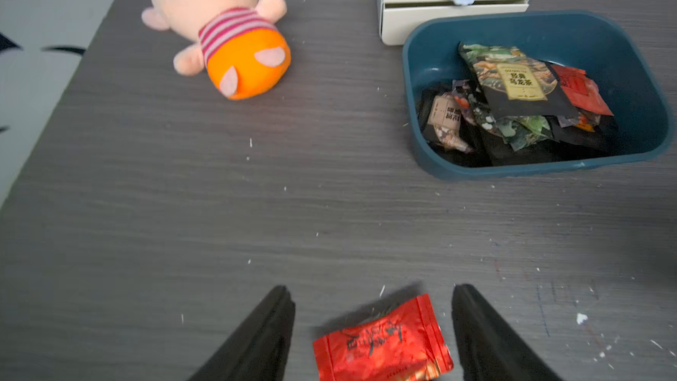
Q: Horizontal and vertical move so the jaws point at the red sachet? No need to be exact.
A: Right by 14mm and down by 136mm.
Q: How far should I advance the hand so its fingertips are level with the red sachet? No need to be exact.
A: 61mm.
